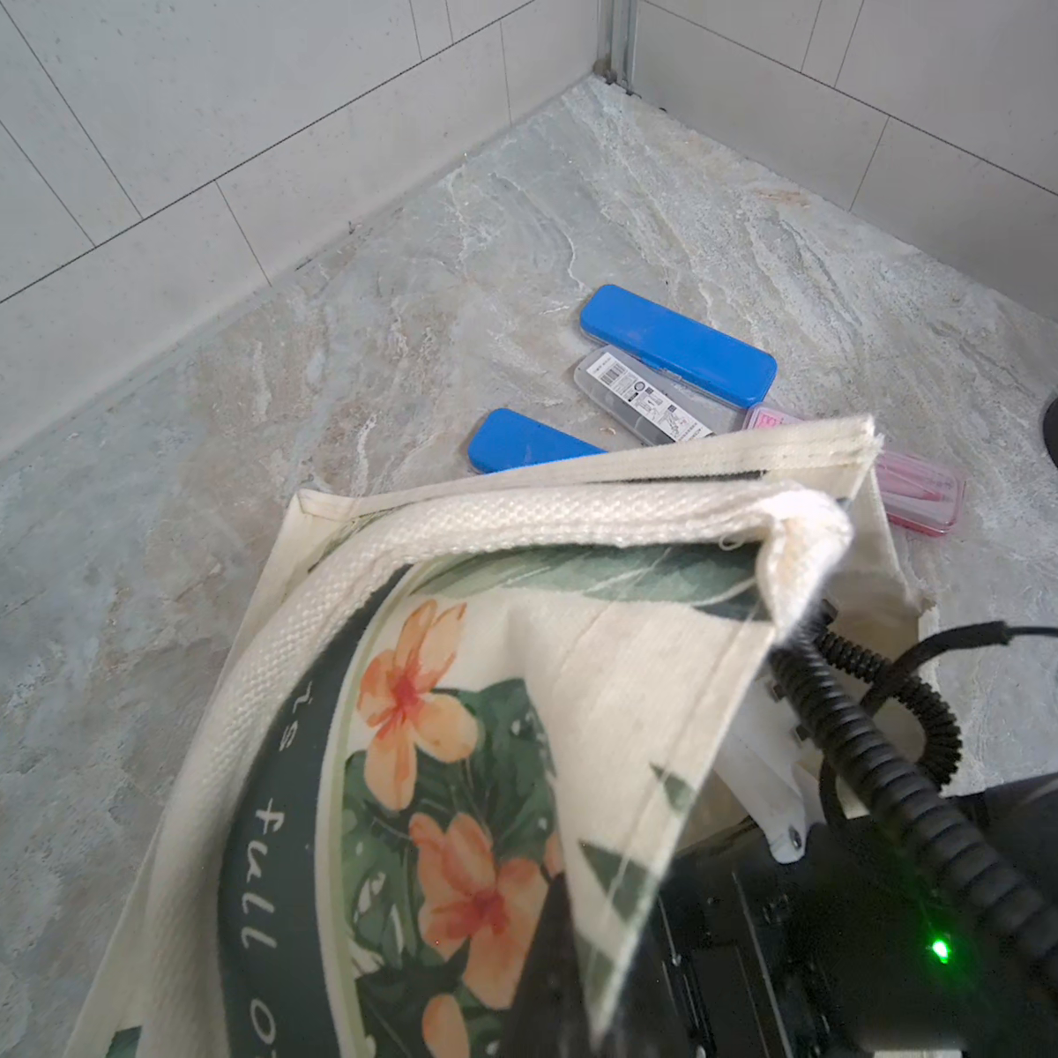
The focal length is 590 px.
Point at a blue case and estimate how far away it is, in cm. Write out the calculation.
Pixel: (674, 343)
Opposite edges: (586, 303), (769, 388)
Size in pixels = √((769 − 586)² + (388 − 303)²) = 202 px
Physical size ≈ 16.0 cm
Distance from the camera = focal length × physical size ÷ size in pixels = 590 × 16.0 ÷ 202 = 46.7 cm
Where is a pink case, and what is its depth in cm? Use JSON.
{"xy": [920, 490], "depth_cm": 41.6}
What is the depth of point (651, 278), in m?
0.511
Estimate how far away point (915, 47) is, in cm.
50.4
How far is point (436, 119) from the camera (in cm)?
54.9
